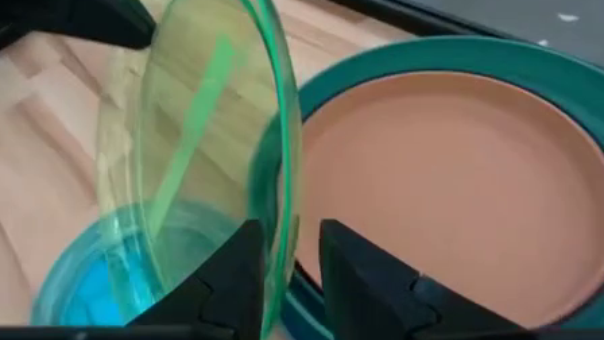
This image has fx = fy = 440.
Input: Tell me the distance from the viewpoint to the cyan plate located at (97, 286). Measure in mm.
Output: About 308 mm
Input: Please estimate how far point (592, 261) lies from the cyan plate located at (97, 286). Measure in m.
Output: About 0.314 m
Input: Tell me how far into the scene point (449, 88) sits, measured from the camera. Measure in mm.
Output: About 330 mm
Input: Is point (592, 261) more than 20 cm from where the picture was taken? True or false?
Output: True
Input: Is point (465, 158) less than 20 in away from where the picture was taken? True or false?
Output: True
